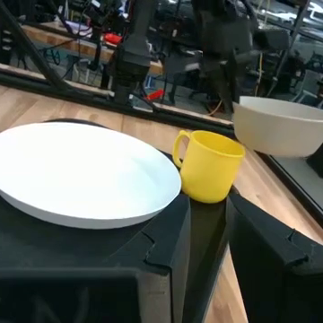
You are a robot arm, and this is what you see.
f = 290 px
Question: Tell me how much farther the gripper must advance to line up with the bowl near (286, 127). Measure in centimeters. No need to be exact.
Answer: roughly 29 centimeters

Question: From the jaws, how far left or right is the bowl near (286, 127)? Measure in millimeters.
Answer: right: 124 millimeters

